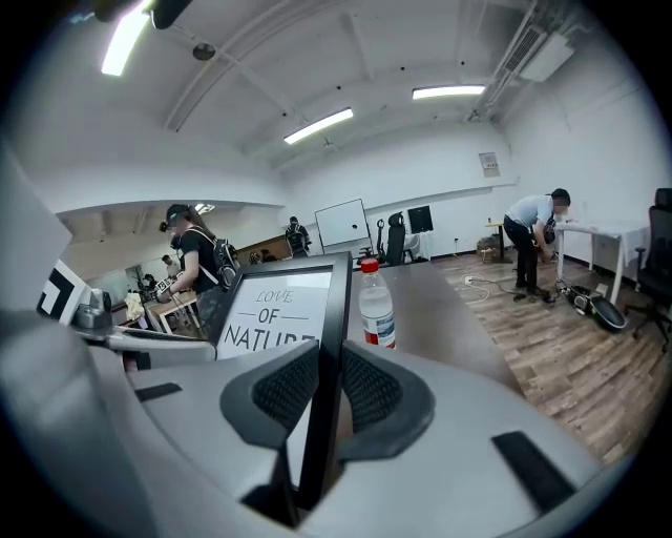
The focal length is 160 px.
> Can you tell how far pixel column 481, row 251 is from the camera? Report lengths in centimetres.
That's 268.0 cm.
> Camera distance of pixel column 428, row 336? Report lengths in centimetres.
About 34.4 cm from the camera.
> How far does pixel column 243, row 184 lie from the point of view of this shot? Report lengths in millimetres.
2865 mm.
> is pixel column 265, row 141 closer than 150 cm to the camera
No.
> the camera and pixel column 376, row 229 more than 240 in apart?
No.
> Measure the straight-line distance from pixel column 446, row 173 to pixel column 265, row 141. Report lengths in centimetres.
398.6 cm or so.
